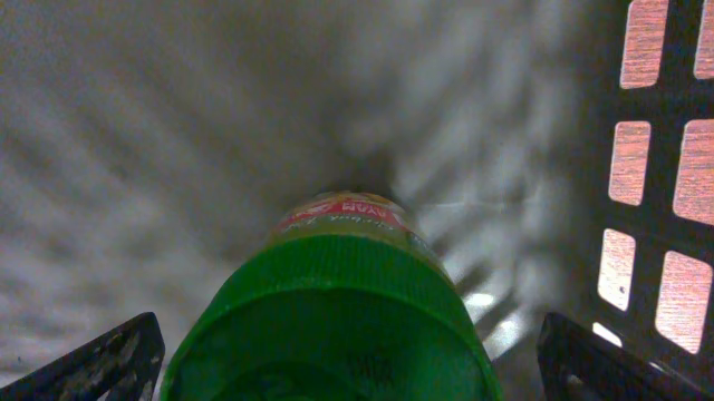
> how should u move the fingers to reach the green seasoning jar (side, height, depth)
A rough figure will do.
left: 0 inches, up: 1 inch, back: 1 inch
